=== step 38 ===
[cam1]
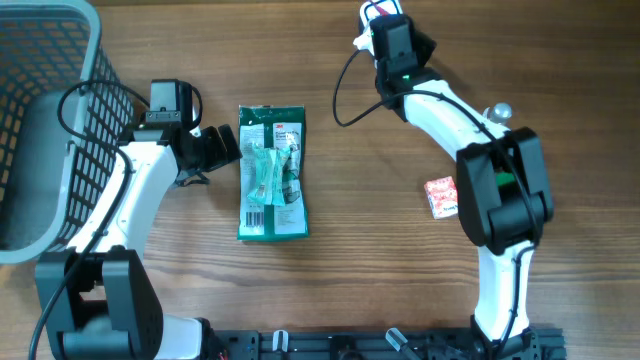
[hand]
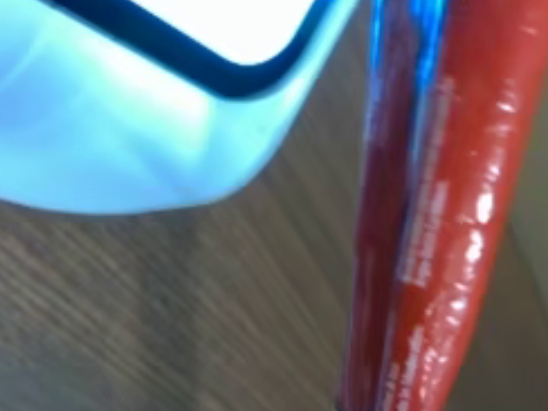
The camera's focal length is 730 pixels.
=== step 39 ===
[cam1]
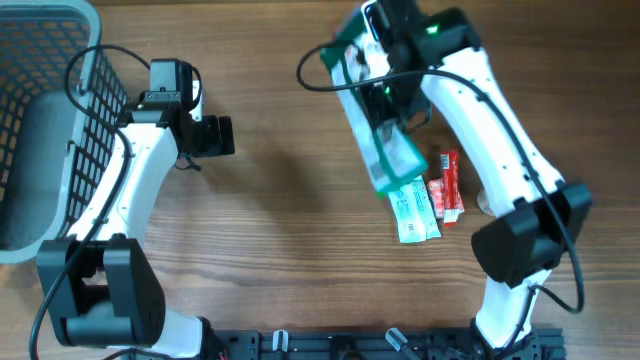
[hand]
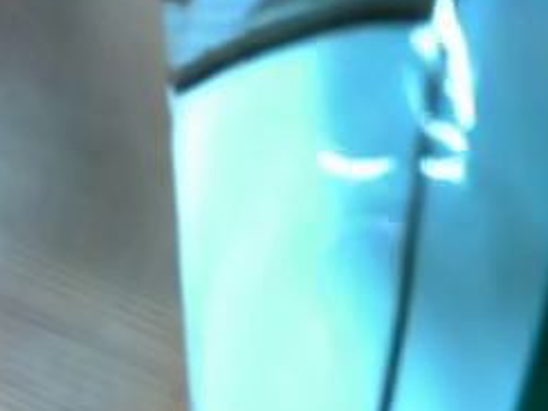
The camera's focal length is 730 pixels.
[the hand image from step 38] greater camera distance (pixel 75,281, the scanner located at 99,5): Pixel 75,281.
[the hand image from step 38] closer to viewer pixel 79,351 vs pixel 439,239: Pixel 439,239.
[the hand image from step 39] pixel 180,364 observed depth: 32.3 cm.
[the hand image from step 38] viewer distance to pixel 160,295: 20.6 cm.
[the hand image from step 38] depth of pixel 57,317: 18.3 cm.
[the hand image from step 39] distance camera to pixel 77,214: 31.2 cm.
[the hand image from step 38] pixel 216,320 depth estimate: 22.3 cm.
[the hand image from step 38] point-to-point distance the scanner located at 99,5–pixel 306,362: 17.7 cm.
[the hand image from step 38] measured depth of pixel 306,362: 25.9 cm.
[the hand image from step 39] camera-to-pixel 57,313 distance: 33.3 cm.
